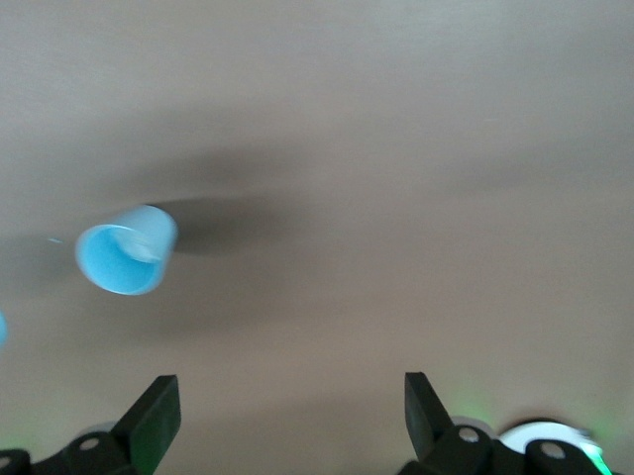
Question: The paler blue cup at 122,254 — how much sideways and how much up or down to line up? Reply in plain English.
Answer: To line the gripper up with the paler blue cup at 122,254, it should move 19.3 centimeters to the left and 1.6 centimeters up.

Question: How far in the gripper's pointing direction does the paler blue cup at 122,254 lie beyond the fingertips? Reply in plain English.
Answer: Moving straight along its axis, the tool tip reaches the level of the paler blue cup at 122,254 after 24.1 centimeters.

